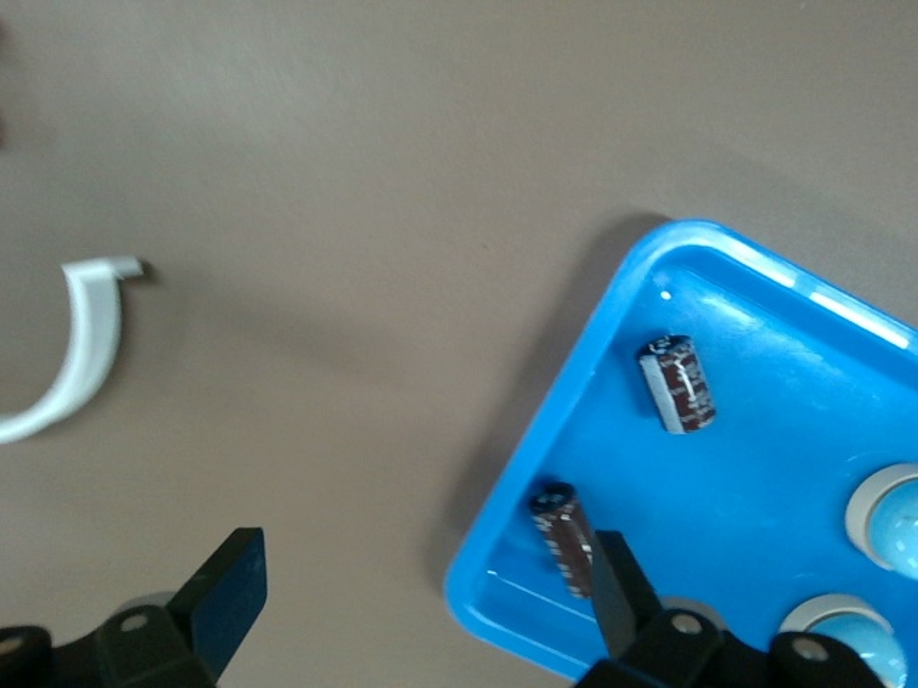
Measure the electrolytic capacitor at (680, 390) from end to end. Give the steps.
Real size ≈ 5.1 cm
Opposite edges: (659, 338), (696, 428)
Size in the image = √((696 - 659)² + (428 - 338)²) = 97 px
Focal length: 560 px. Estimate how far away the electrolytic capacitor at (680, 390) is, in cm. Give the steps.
Depth = focal length × real size / size in the image = 560 × 5.1 / 97 = 29.4 cm
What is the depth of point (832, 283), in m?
0.301
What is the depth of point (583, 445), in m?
0.324
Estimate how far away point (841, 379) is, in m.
0.312
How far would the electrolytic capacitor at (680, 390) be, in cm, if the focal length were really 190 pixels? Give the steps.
Depth = focal length × real size / size in the image = 190 × 5.1 / 97 = 10.0 cm
